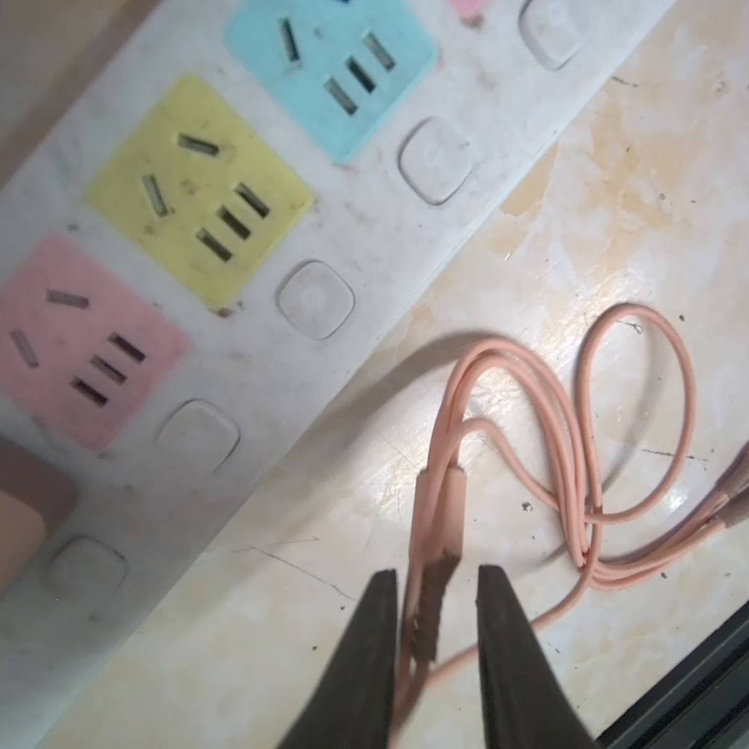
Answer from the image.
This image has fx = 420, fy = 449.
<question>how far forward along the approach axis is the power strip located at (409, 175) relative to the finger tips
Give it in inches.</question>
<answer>about 2 in</answer>
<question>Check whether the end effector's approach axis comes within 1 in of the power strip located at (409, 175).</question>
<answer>no</answer>
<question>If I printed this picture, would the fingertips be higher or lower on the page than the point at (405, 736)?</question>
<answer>higher</answer>
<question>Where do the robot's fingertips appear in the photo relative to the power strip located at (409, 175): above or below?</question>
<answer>below</answer>
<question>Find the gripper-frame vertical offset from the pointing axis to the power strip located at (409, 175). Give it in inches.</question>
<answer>up by 3 in</answer>
